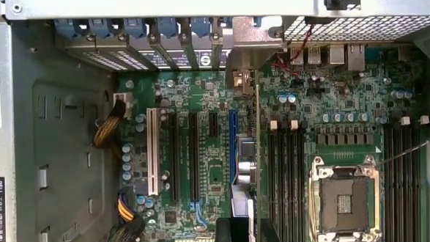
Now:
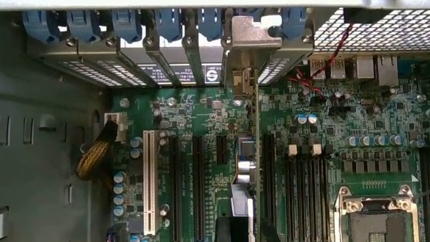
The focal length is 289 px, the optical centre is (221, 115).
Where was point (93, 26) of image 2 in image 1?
[108, 26]
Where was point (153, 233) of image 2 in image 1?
[156, 194]
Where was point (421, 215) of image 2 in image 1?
[382, 180]
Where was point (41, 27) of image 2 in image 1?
[68, 26]
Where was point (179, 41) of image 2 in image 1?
[176, 37]
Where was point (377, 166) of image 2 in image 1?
[346, 139]
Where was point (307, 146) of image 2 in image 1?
[286, 122]
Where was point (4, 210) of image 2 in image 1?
[46, 167]
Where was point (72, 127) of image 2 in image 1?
[88, 105]
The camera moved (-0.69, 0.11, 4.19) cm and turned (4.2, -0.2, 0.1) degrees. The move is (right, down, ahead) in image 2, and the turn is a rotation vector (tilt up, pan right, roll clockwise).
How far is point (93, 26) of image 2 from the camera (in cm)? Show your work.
In image 1: (108, 26)
Lens distortion: small
With the camera's turn undone = (108, 26) rotated by (-4.2, 0.2, -0.1) degrees = (111, 49)
Parallax in y = 49 − 26 = 23 px
Pixels from centre = 49 − 115 = -66 px
Depth = (focal length × move down − pixels from centre × move ahead) ÷ parallax = (289 × 0.11 − (-66) × 4.19) ÷ 23 = (31.79 − (-276.54)) ÷ 23 = 308.33 ÷ 23 = 13.4 cm
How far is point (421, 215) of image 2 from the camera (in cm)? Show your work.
In image 1: (382, 180)
Lens distortion: small
With the camera's turn undone = (382, 180) rotated by (-4.2, 0.2, -0.1) degrees = (387, 203)
Parallax in x = 387 − 421 = -34 px
Pixels from centre = 387 − 221 = 166 px
Depth = (focal length × move right − pixels from centre × move ahead) ÷ parallax = (289 × (-0.69) − 166 × 4.19) ÷ (-34) = (-199.41 − 695.54) ÷ (-34) = -894.95 ÷ (-34) = 26.3 cm
